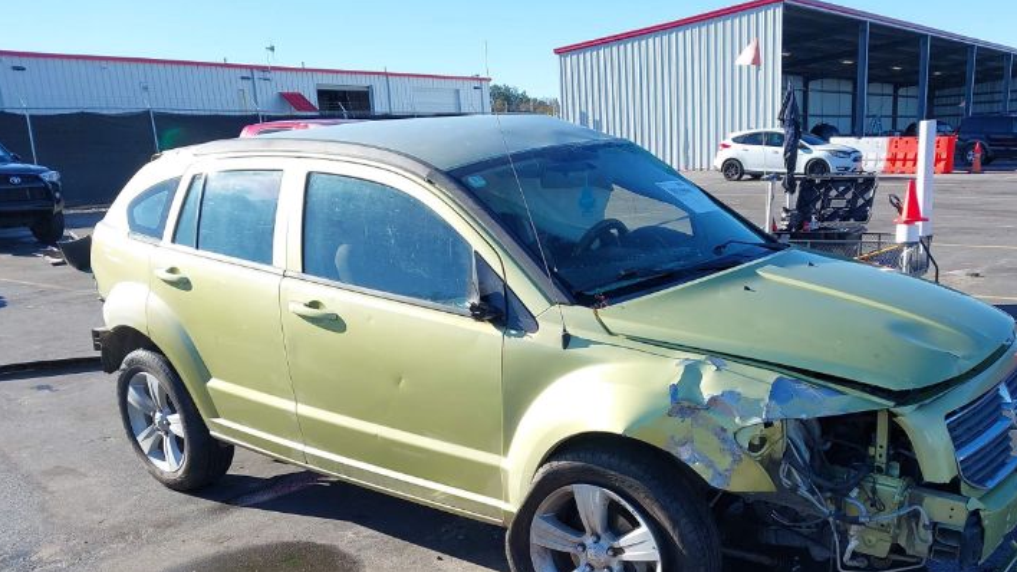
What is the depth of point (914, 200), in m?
7.72
